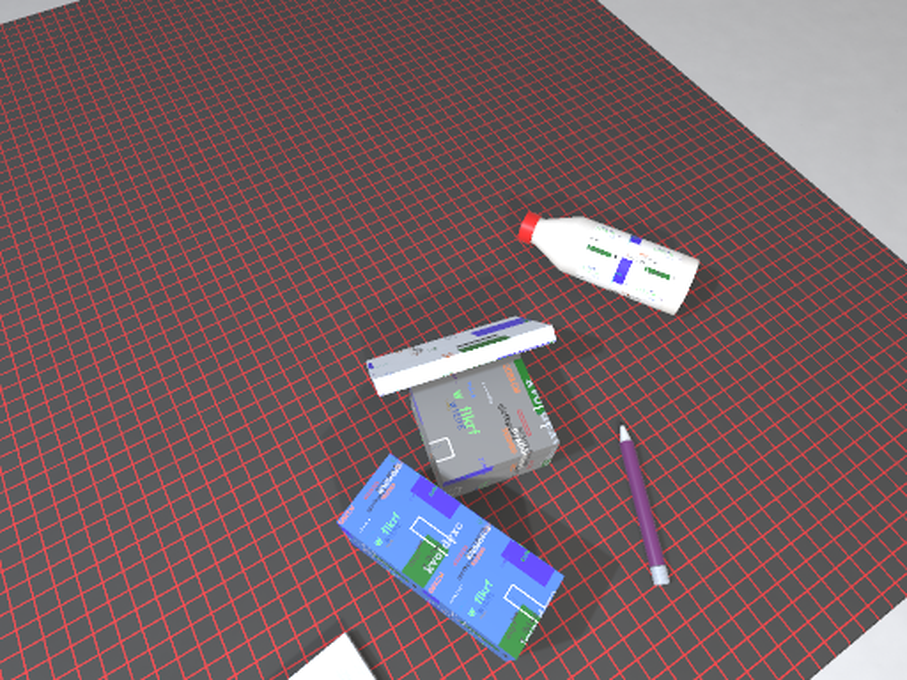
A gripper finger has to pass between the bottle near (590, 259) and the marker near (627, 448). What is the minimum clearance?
approx. 0.12m
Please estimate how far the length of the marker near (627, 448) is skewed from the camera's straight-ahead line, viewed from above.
approx. 7°
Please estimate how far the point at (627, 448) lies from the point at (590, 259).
approx. 0.17m
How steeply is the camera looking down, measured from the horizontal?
approx. 61°
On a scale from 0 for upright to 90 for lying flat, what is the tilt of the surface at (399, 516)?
approx. 90°
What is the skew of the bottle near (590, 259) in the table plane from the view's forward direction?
approx. 65°
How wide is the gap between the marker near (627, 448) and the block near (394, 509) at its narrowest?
approx. 0.08m
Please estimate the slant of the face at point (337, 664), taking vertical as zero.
approx. 90°
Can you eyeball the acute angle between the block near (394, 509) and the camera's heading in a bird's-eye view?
approx. 56°
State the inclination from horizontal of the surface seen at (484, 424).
approx. 0°
